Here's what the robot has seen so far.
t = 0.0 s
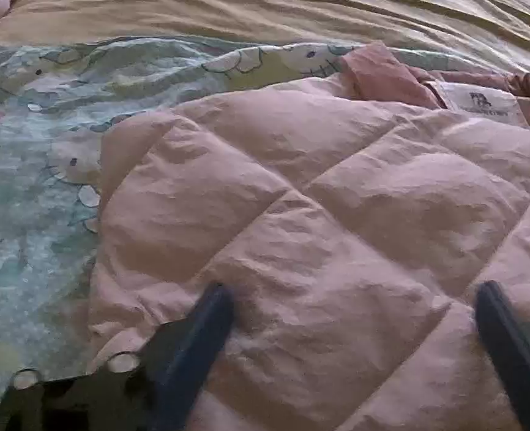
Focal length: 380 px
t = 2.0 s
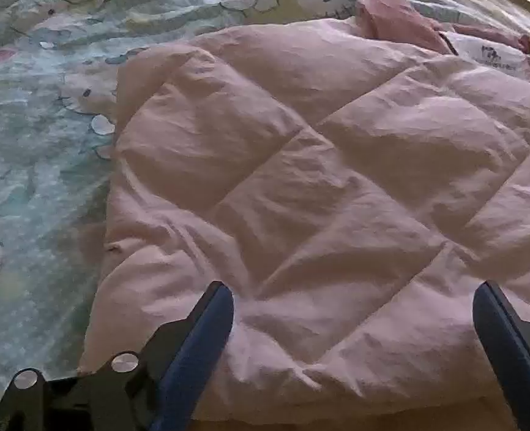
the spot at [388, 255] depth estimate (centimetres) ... 12.6
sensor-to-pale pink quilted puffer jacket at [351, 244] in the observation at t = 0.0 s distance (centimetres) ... 12.8
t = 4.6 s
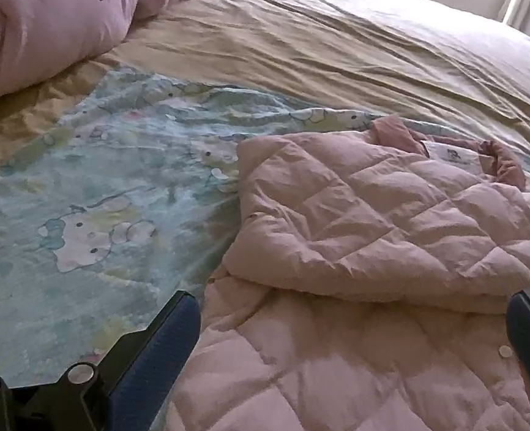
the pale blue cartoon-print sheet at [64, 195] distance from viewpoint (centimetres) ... 40.4
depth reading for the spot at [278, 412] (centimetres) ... 23.1
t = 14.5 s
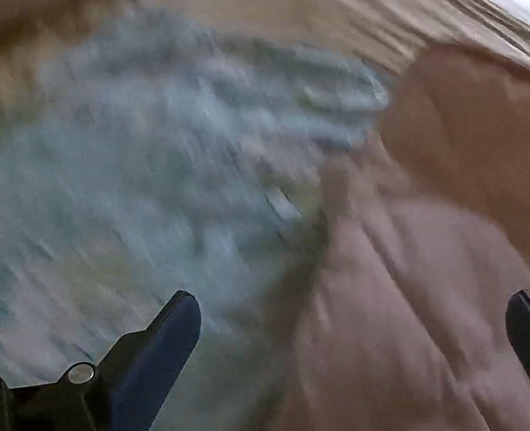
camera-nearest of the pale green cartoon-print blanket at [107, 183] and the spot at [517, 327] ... spot at [517, 327]
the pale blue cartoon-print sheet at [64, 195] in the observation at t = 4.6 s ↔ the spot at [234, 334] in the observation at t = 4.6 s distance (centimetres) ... 27.4
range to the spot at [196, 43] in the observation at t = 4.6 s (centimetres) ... 70.6
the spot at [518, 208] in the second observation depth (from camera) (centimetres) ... 12.7
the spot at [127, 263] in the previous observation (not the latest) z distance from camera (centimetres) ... 35.3
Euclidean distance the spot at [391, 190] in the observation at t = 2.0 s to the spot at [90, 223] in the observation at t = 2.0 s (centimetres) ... 16.8
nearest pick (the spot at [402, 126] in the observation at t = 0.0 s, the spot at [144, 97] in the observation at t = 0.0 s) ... spot at [402, 126] in the observation at t = 0.0 s
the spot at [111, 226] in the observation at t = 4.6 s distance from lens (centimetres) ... 38.4
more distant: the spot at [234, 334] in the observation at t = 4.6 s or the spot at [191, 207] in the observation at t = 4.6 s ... spot at [191, 207] in the observation at t = 4.6 s
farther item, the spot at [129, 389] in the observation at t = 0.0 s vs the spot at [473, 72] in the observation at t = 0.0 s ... spot at [473, 72] in the observation at t = 0.0 s
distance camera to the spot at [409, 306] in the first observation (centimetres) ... 10.9
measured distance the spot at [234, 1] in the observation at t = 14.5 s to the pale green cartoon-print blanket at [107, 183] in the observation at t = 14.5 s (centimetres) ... 30.7
